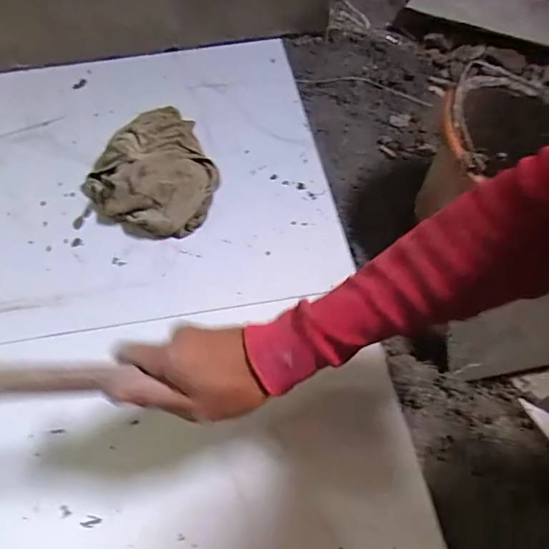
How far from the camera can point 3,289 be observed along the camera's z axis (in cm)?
56.1

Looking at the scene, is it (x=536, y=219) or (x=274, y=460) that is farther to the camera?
(x=274, y=460)

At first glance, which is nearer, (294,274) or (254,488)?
(254,488)

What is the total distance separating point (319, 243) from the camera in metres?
0.578

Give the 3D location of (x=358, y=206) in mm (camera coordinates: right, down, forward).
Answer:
(116, -93, 645)

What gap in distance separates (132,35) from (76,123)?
0.273 metres

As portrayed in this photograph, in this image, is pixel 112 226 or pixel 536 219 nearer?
pixel 536 219

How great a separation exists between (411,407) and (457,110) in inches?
12.86

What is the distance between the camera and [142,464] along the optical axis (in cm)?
43.4

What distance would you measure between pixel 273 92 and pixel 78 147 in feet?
1.061

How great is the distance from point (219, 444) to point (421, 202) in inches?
15.30

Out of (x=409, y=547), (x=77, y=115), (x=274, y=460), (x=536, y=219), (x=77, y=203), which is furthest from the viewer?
(x=77, y=115)

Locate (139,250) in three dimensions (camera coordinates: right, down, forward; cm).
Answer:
(-17.0, -3.0, 58.7)

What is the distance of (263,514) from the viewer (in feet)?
1.321

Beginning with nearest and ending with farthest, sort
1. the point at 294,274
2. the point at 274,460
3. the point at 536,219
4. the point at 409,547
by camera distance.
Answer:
the point at 536,219 → the point at 409,547 → the point at 274,460 → the point at 294,274

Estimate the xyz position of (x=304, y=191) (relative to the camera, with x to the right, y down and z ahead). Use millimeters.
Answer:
(41, -113, 632)

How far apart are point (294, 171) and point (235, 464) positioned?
15.50 inches

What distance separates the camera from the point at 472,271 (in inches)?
12.45

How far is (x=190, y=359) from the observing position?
1.152 feet

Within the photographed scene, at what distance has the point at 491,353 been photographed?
526mm

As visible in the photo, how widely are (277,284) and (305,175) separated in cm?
18.7

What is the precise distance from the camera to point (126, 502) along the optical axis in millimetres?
415

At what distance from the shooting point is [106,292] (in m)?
0.548
